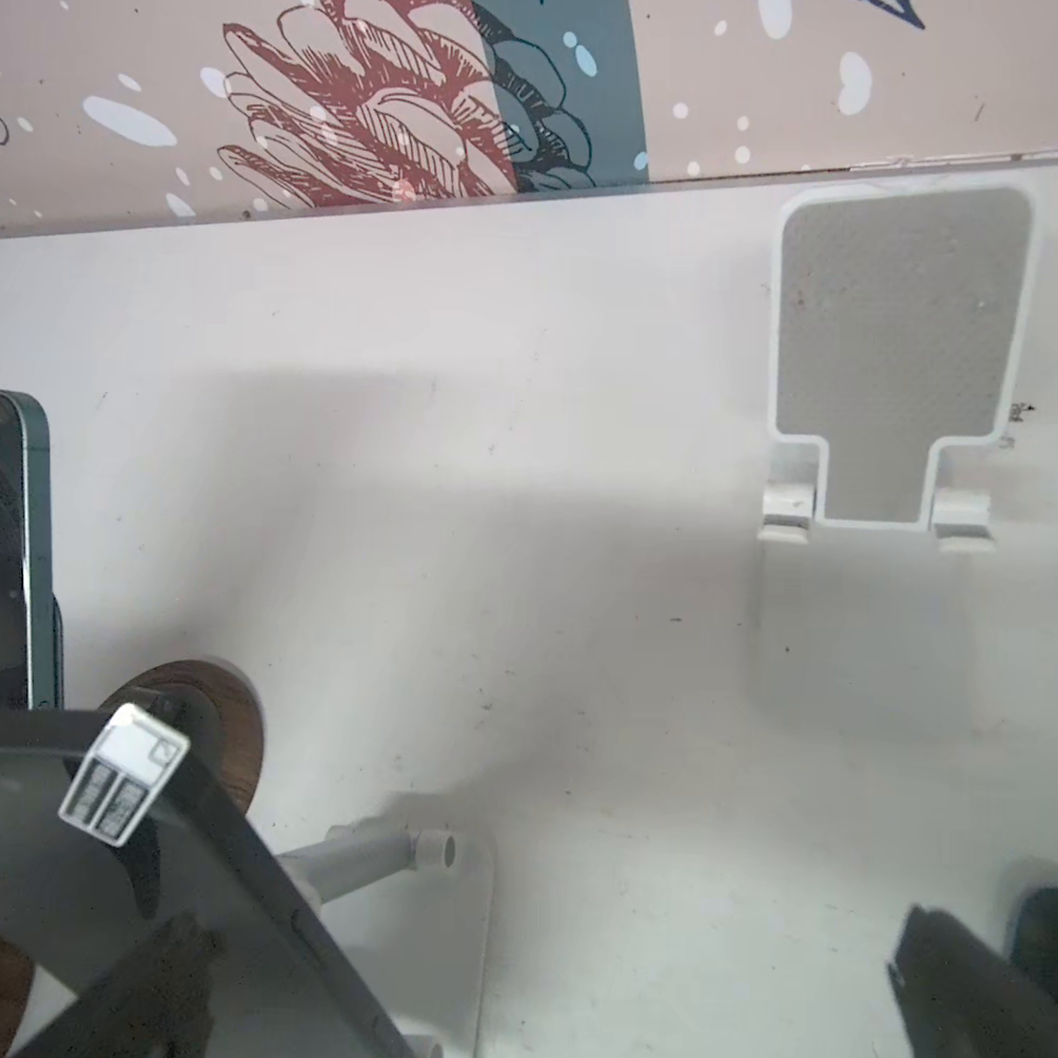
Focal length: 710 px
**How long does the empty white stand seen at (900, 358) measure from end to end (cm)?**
9.5 centimeters.

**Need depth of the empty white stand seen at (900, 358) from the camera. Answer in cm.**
20.0 centimeters.

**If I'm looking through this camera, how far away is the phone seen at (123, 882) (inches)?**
4.7 inches.

